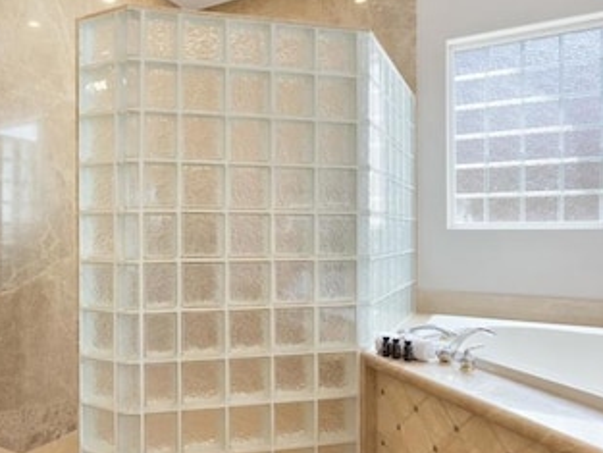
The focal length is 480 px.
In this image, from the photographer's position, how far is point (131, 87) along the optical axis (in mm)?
1714

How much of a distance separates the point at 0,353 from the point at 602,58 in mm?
3649

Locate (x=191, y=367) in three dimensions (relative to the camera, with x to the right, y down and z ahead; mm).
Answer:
(-451, 558, 1841)

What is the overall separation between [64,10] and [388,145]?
6.78ft

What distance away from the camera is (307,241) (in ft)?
6.71

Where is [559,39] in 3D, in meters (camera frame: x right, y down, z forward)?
(1.40, -1.08, 3.17)

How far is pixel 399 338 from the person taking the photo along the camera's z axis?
2.18m

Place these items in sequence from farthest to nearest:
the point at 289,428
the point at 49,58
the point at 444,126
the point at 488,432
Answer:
1. the point at 444,126
2. the point at 49,58
3. the point at 289,428
4. the point at 488,432

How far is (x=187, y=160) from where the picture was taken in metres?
1.82

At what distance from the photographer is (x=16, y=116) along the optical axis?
2.34 m

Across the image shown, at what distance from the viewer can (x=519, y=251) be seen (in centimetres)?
313

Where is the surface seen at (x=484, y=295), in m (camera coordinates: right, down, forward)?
(1.01, 0.41, 3.15)

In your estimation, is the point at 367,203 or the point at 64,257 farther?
the point at 64,257

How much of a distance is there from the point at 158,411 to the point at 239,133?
1.14 metres

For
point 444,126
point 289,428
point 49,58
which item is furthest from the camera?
point 444,126

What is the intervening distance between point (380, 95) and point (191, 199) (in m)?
1.06

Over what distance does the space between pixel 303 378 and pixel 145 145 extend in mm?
1158

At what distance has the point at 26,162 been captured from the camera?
241 centimetres

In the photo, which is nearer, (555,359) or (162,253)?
(162,253)

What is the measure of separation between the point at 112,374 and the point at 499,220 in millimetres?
2486

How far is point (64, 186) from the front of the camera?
2.68 meters

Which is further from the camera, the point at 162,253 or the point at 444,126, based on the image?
the point at 444,126

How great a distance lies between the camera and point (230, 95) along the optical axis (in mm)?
1898
